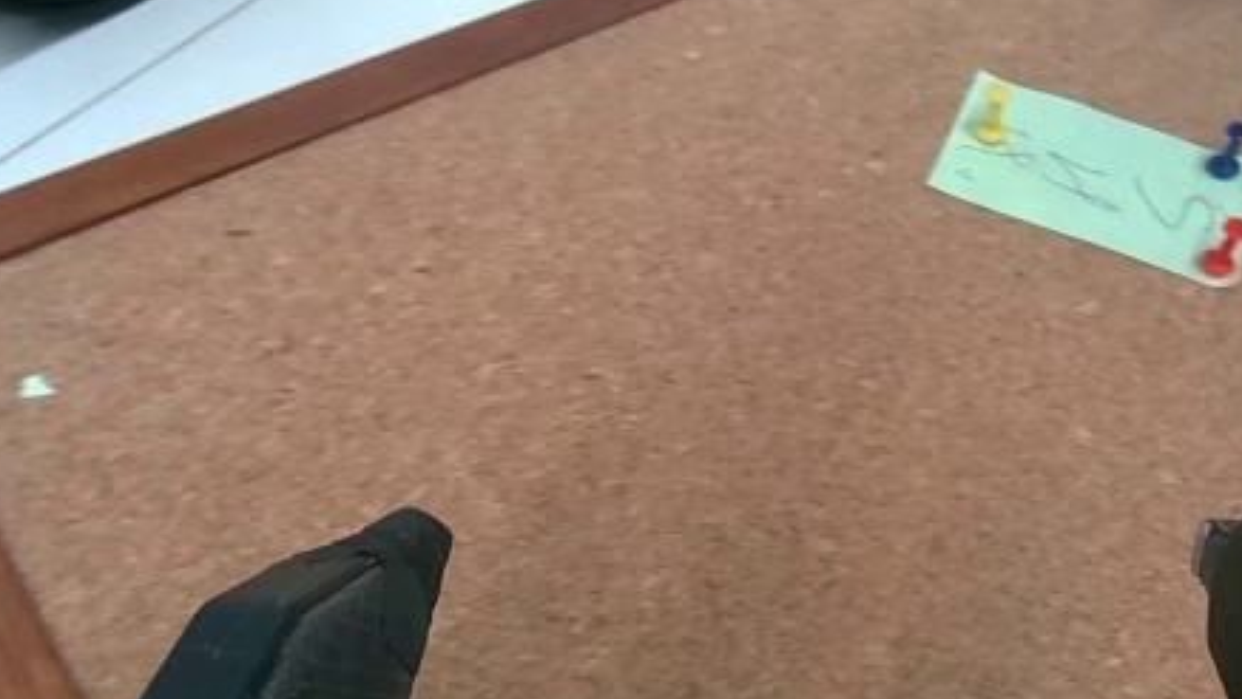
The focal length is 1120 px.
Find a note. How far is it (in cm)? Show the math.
Location: (1109, 183)
Edge pixels: (949, 133), (1223, 218)
Span in the image = sqrt((1223 - 949)**2 + (218 - 133)**2) = 287 px
Real span ~ 6.9 cm
Distance = focal length * real span / span in the image = 1120 * 6.9 / 287 = 26.9 cm
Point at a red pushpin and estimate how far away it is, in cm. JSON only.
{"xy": [1223, 257], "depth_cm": 25.9}
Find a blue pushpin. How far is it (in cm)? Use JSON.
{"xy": [1223, 163], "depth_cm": 27.5}
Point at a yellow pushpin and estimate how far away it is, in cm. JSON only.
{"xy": [990, 129], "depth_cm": 28.0}
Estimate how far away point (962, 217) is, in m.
0.261
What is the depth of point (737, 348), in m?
0.232
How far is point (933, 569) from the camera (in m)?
0.205
